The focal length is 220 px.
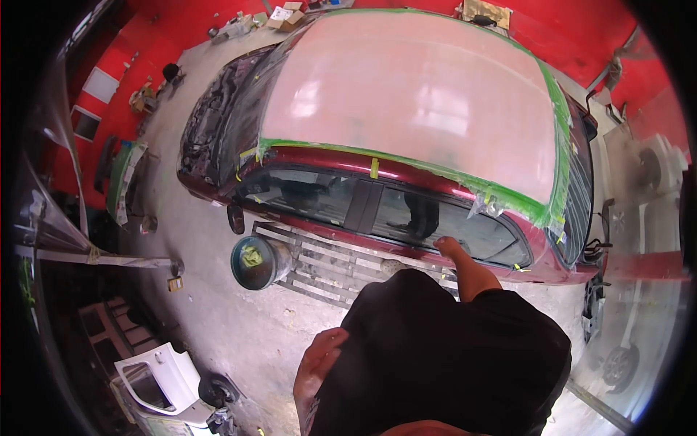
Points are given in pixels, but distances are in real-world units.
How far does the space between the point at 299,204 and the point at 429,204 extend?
94.2cm

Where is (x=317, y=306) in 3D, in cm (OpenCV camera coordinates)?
(-39.4, 89.2, 225.7)

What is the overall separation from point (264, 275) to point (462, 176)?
1.15m

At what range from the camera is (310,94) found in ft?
2.75

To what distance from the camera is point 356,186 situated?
0.87 metres

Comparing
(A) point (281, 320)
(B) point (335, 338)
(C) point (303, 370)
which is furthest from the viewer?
(A) point (281, 320)

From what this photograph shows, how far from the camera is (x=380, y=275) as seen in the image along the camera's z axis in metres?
1.38

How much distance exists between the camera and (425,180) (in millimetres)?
743

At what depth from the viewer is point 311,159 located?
842mm

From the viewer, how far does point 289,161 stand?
2.890 feet

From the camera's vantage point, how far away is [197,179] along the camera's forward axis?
1.76m

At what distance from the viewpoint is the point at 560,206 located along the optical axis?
69.7 cm

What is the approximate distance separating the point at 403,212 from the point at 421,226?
2.79 metres

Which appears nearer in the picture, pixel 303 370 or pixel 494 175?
pixel 303 370

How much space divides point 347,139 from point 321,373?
737 mm

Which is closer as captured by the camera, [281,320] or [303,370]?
[303,370]

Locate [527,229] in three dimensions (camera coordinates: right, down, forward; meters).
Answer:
(0.714, 0.027, 0.722)

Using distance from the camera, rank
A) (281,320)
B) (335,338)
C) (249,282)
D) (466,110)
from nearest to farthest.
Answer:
1. (335,338)
2. (466,110)
3. (249,282)
4. (281,320)

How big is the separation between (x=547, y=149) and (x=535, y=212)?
30.6 cm

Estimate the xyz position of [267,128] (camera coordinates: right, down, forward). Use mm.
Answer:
(-400, -432, 910)

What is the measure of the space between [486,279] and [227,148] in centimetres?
179.5

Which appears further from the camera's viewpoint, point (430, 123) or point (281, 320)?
point (281, 320)

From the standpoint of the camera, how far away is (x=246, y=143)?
1.03m
